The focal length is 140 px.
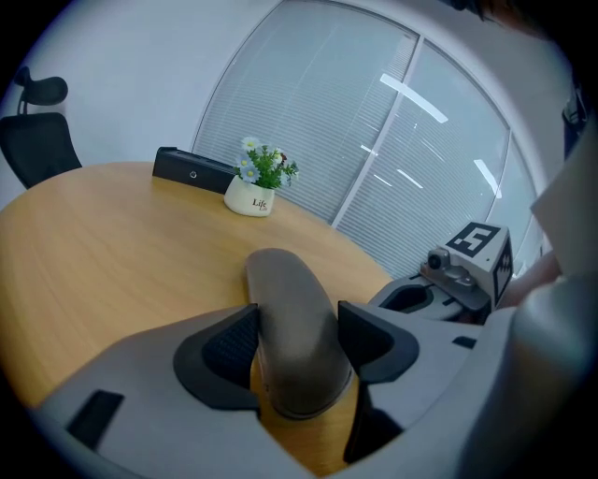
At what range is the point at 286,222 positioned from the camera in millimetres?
431

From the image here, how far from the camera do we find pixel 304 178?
0.767 m

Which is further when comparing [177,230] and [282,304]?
[177,230]

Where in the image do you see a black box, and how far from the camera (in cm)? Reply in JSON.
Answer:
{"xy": [192, 170], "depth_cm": 31.6}

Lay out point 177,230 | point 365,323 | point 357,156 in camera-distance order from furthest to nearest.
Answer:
point 357,156, point 177,230, point 365,323

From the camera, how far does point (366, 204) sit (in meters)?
0.748

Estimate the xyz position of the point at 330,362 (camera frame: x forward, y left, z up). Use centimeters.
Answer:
(7.0, -2.0, -7.8)

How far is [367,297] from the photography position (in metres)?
0.255

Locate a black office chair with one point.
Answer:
(37, 150)

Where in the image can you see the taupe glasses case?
(285, 280)

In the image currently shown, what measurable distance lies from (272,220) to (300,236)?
9.1cm

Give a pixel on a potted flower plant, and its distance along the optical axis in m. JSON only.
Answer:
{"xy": [252, 192], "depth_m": 0.310}

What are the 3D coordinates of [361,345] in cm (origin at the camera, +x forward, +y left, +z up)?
(6.2, -3.4, -5.9)

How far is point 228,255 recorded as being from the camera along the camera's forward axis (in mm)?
191

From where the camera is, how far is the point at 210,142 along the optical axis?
30.35 inches

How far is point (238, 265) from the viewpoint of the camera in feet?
0.610

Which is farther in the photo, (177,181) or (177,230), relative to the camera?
(177,181)

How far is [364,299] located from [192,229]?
1.093 feet

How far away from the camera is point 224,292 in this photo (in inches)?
5.53

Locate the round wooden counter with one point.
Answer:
[112,234]

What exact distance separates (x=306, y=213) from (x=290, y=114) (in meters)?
0.593

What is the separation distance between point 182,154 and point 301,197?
1.999 feet
